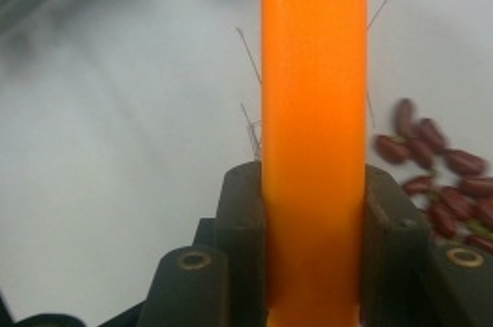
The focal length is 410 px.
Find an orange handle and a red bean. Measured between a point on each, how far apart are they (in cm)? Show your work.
Orange handle: pixel (315, 4), depth ≈ 7.1 cm
Red bean: pixel (463, 164), depth ≈ 16.1 cm
Offset across the image ≈ 7.1 cm
Depth offset = 16.1 - 7.1 = 9.0 cm
Straight-line distance = √(offset across the image² + depth offset²) = √(7.1² + 9.0²) = 11.5 cm
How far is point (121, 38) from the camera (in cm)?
21.1
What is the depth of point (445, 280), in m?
0.064
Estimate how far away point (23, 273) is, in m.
0.212
